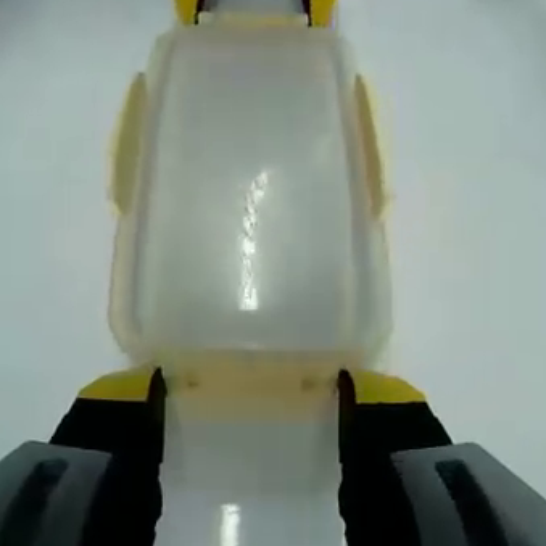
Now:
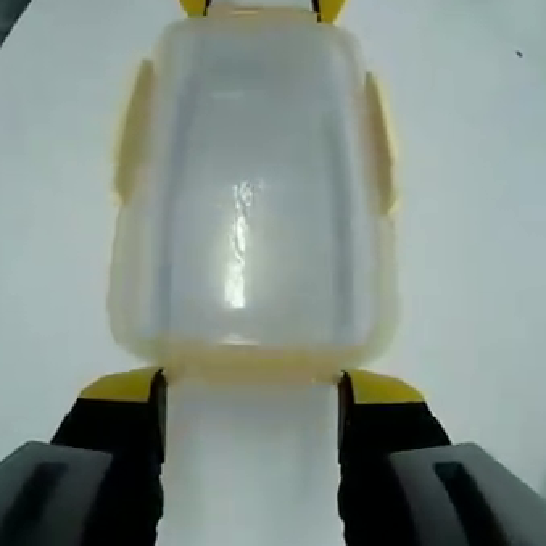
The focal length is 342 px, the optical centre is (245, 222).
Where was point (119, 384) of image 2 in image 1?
on the gripper
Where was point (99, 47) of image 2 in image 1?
out of view
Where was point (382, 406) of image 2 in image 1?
on the gripper
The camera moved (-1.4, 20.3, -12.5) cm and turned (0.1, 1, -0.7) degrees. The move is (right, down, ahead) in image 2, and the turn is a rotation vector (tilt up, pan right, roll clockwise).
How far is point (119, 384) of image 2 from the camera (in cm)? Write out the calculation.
Match in image 1: it moves with the camera, so can't triangulate
Estimated depth ≈ 8.9 cm
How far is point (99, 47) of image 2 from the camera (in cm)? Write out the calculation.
Match in image 1: out of view, so can't triangulate
Estimated depth ≈ 24.8 cm
